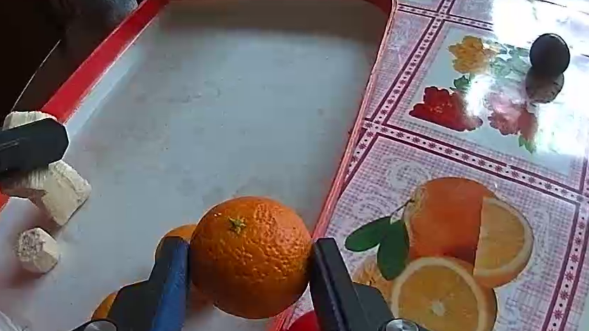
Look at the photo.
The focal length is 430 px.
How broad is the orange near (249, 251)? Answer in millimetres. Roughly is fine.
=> 32 mm
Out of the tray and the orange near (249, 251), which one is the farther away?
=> the tray
